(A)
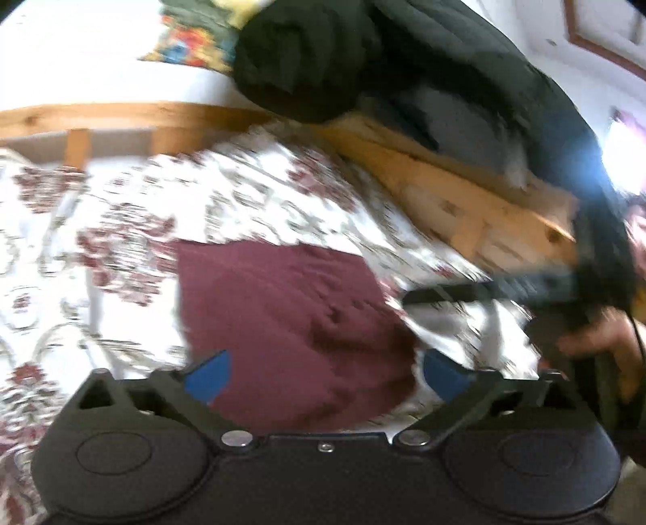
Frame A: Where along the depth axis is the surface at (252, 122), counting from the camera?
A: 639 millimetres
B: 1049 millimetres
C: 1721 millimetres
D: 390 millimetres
A
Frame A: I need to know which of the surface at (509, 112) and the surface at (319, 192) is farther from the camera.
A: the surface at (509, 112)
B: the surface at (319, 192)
B
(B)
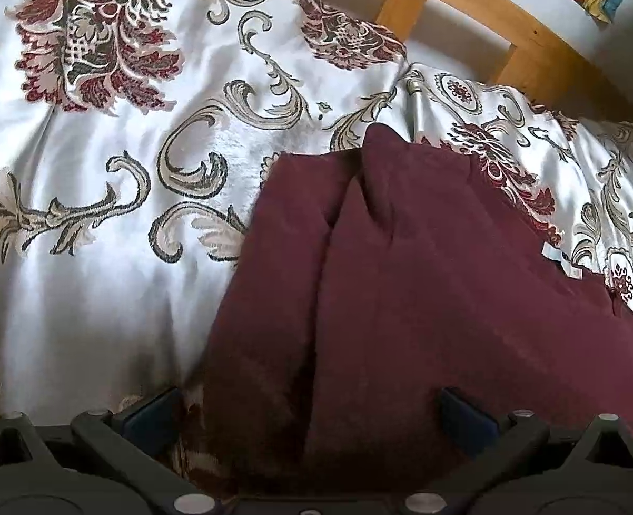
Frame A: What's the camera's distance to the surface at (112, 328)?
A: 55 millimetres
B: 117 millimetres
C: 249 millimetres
C
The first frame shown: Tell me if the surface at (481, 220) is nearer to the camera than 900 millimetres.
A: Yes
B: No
A
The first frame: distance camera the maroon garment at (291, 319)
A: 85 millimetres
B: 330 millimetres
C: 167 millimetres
B
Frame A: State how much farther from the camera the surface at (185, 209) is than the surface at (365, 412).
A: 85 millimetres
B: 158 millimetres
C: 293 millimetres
B
